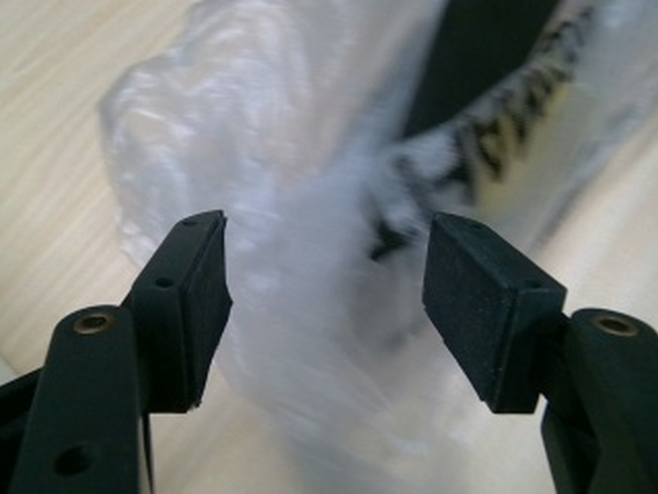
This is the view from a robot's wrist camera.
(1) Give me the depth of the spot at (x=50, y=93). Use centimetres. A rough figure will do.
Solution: 25 cm.
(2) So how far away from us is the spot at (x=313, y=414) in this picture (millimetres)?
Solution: 192 mm.
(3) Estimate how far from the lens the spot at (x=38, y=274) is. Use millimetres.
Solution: 214 mm.
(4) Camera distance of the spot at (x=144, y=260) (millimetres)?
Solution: 216 mm.
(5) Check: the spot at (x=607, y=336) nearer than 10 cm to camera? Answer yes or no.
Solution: Yes.
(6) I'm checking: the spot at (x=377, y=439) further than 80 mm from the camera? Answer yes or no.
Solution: Yes.
